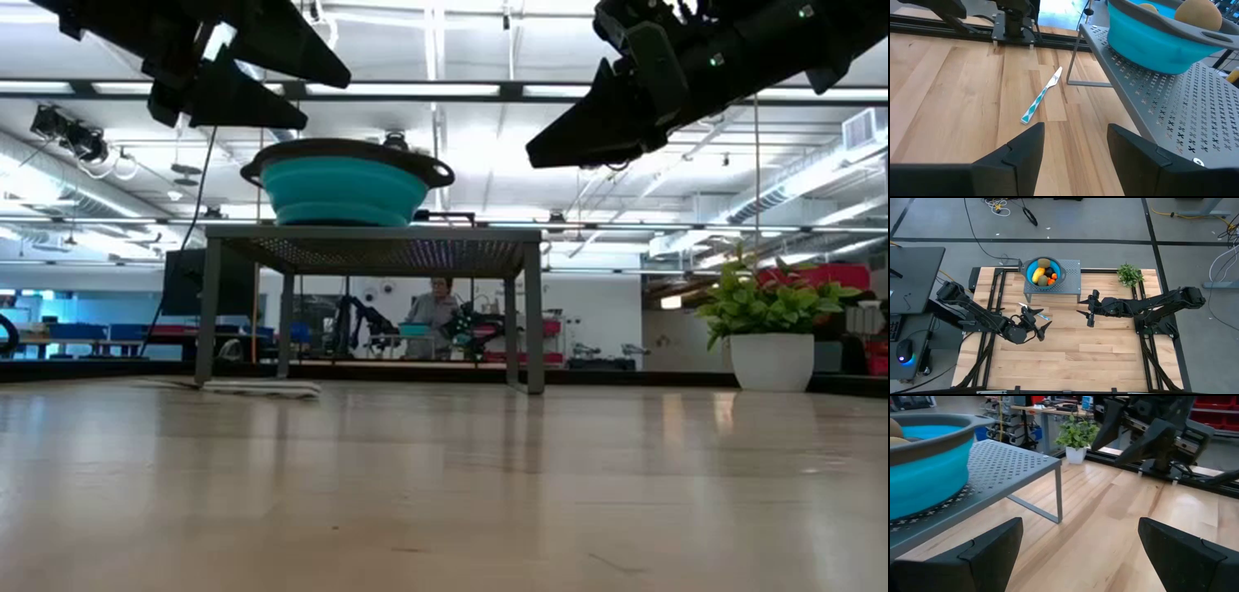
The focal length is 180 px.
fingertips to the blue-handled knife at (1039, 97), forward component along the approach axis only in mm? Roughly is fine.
272 millimetres.
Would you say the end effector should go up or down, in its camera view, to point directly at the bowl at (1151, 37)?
Up.
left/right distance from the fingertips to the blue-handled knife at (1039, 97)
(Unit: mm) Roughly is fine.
Left 63 millimetres.
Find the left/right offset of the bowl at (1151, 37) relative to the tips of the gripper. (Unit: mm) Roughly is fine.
Right 96 millimetres.
